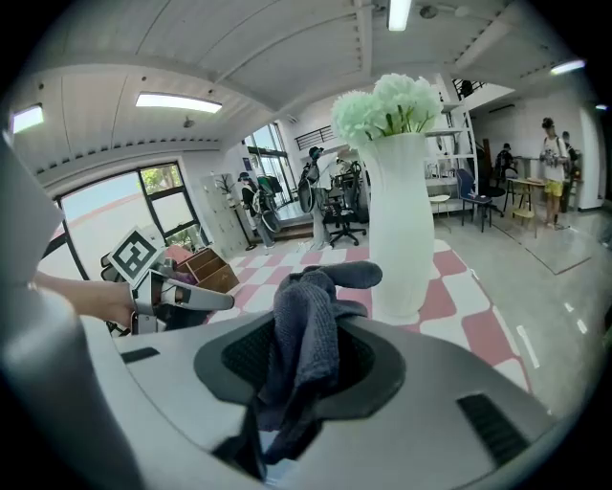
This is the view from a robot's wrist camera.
The bunched cloth seen at (308, 304) sits 8 centimeters from the camera.
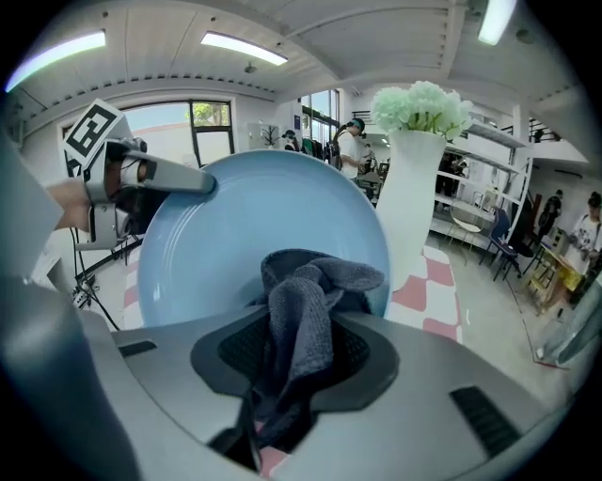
The dark grey cloth seen at (307, 318) sits 8 centimeters from the camera.
